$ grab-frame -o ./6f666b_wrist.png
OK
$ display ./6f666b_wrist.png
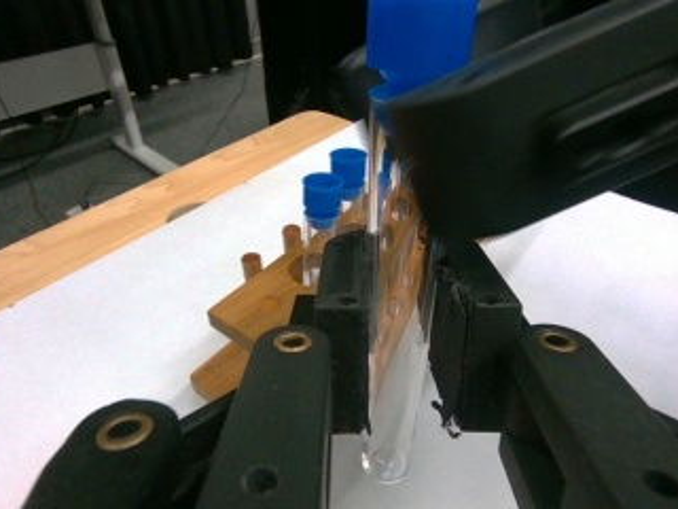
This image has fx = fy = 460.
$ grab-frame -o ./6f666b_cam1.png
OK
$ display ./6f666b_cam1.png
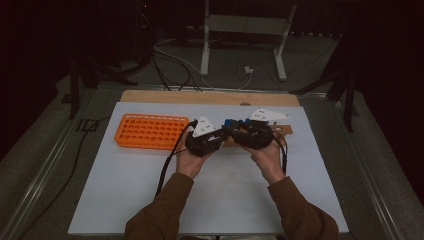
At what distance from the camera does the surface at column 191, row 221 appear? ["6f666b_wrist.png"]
37.4 cm

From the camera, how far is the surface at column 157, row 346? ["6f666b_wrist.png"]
27.9 cm

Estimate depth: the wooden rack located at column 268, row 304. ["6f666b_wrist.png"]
18.8 cm

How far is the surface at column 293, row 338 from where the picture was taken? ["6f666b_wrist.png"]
7.2 cm

